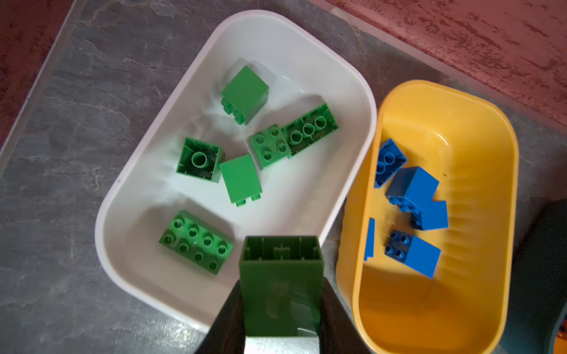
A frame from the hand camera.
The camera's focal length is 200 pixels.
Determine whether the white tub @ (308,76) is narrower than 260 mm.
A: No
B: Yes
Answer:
B
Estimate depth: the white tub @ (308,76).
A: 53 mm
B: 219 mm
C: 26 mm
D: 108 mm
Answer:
B
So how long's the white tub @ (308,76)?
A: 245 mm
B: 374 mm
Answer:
A
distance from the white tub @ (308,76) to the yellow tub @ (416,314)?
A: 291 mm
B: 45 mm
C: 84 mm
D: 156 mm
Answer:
A
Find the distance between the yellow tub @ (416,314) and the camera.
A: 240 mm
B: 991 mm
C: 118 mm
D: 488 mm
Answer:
A
